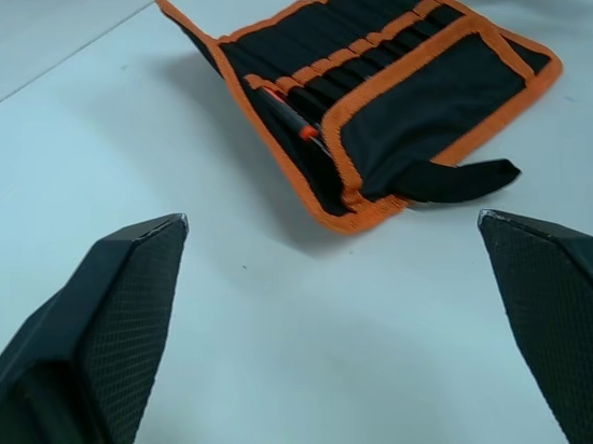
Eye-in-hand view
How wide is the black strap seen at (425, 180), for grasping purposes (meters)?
0.016 meters
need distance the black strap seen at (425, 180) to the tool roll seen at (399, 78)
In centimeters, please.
6.4 centimeters
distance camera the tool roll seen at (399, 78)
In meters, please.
0.229 meters
